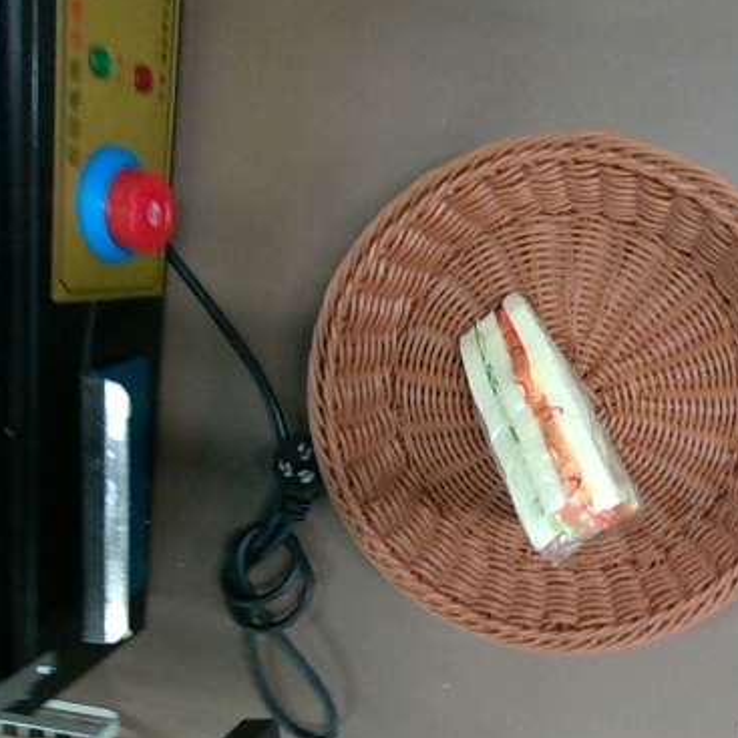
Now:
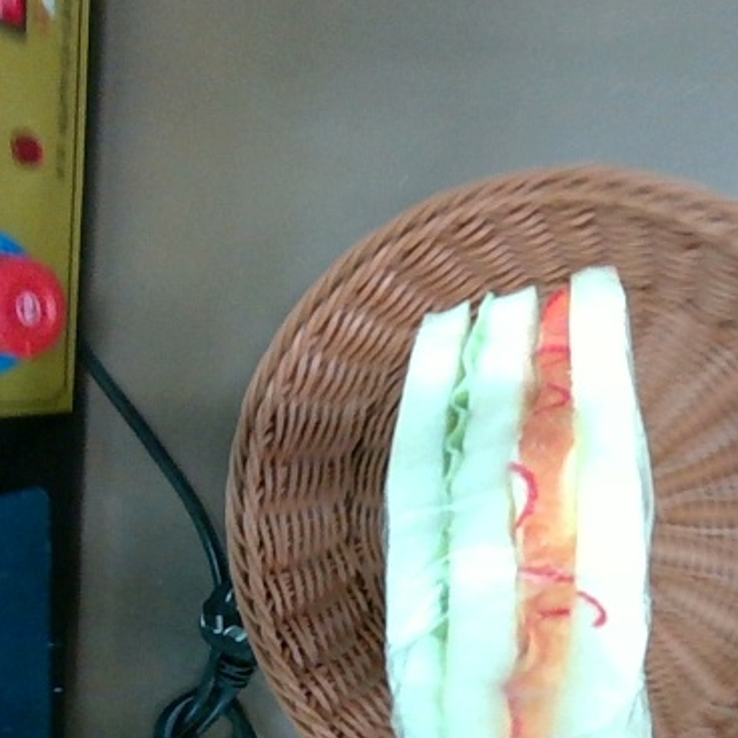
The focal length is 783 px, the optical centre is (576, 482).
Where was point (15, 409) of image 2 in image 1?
[129, 292]
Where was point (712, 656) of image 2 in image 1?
[665, 498]
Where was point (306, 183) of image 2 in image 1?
[361, 118]
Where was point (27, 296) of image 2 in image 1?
[153, 204]
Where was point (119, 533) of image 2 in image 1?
[193, 397]
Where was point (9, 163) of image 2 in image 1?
[133, 91]
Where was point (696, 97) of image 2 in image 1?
[674, 77]
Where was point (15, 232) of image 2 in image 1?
[134, 148]
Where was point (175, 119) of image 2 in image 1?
[249, 54]
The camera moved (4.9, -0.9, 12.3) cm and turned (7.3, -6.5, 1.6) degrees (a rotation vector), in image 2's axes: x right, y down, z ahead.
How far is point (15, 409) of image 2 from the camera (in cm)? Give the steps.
Match in image 1: (129, 292)
Lens distortion: small
With the camera's turn undone = (129, 292) rotated by (-7.3, 6.5, -1.6) degrees = (244, 413)
Disparity in x = 244 - 15 = 229 px
Pixels from centre = 244 - 576 = -332 px
Depth = (focal length * move right - pixels from centre * move ahead) / disparity = (783 * 4.9 - (-332) * 12.3) / 229 = (3836.7 - (-4083.6)) / 229 = 7920.3 / 229 = 34.6 cm
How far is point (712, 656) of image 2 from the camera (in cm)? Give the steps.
Match in image 1: (665, 498)
Lens distortion: small
With the camera's turn undone = (665, 498) rotated by (-7.3, 6.5, -1.6) degrees = (760, 596)
Disparity in y = 596 - 656 = -60 px
Pixels from centre = 596 - 482 = 114 px
Depth = (focal length * move down - pixels from centre * move ahead) / disparity = (783 * (-0.9) - 114 * 12.3) / (-60) = (-704.7 - 1402.2) / (-60) = -2106.9 / (-60) = 35.1 cm
